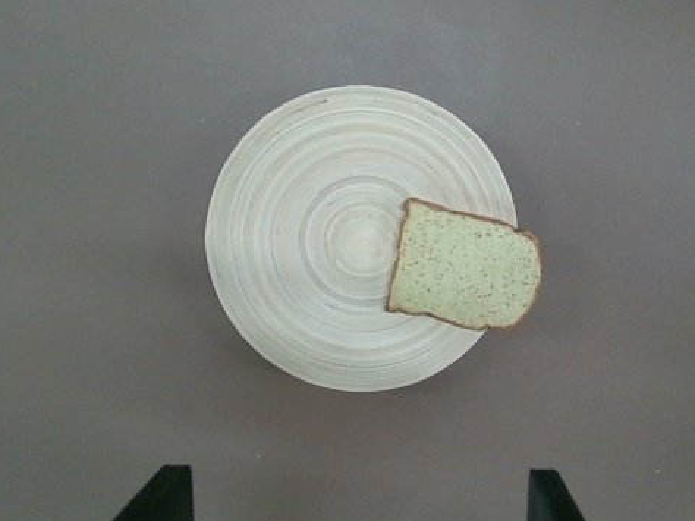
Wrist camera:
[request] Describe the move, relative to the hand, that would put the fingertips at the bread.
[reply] 8 cm to the right, 2 cm up and 39 cm forward.
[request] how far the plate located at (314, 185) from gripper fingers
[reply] 42 cm.
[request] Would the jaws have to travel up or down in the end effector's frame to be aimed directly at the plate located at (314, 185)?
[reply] Up.
